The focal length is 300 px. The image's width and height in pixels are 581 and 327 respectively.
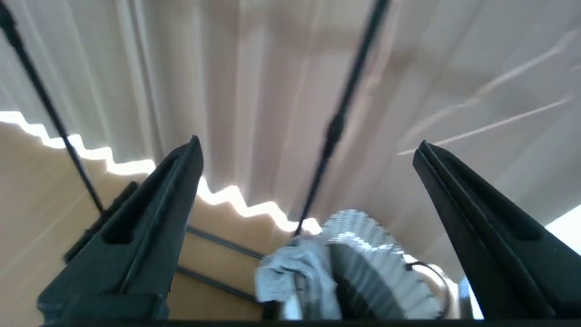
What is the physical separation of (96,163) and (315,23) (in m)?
0.991

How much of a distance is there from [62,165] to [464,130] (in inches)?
54.60

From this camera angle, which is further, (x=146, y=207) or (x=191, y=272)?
(x=191, y=272)

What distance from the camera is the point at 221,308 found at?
0.897 m

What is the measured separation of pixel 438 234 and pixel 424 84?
61.6 cm

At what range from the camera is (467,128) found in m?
0.805

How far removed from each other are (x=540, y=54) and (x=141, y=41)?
37.28 inches

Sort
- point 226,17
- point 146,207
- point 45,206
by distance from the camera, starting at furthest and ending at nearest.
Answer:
point 45,206
point 226,17
point 146,207

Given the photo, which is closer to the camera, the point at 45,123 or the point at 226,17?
the point at 226,17

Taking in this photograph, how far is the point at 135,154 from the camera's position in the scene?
111.3 cm

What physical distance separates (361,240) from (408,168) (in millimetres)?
326

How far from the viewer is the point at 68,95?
96.2 cm

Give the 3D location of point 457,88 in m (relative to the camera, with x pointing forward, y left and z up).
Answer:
(0.723, -0.415, 0.187)

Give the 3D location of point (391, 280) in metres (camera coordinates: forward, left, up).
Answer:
(0.723, -0.251, -0.287)

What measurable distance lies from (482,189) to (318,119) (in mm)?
735

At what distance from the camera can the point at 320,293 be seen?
0.642m

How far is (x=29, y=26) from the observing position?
0.794 metres

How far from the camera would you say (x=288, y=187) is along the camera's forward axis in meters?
1.090

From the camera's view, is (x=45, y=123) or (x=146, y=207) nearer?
(x=146, y=207)

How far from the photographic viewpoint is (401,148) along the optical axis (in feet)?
2.924

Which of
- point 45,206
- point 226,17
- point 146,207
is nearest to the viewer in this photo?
point 146,207

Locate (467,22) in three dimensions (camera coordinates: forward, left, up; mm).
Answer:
(614, -373, 299)

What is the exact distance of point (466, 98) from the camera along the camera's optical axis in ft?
2.423
